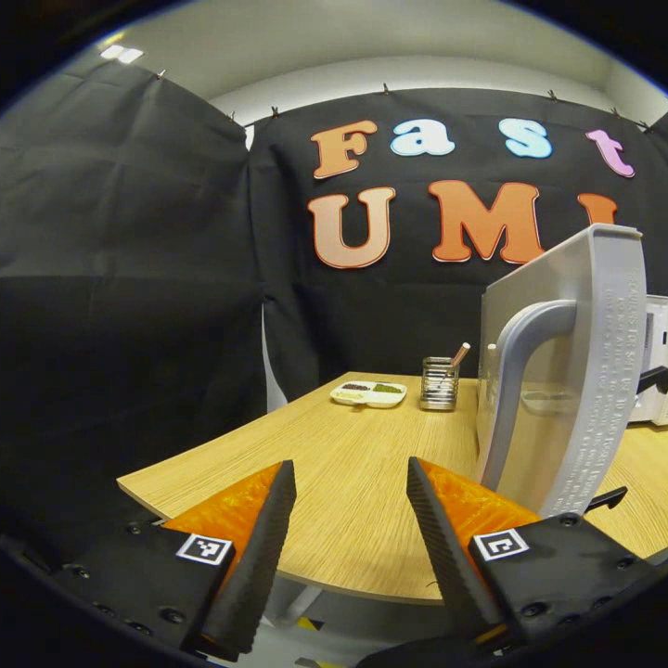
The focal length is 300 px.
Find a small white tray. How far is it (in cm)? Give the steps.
Pixel: (356, 397)
Opposite edges: (331, 391), (404, 396)
Size in pixels = √((404 - 331)² + (396 - 391)²) = 73 px
True size ≈ 16.8 cm
Depth = focal length × true size / size in pixels = 300 × 16.8 / 73 = 69.0 cm
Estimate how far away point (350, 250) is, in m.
0.979
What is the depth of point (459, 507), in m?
0.091
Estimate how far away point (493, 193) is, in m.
0.770
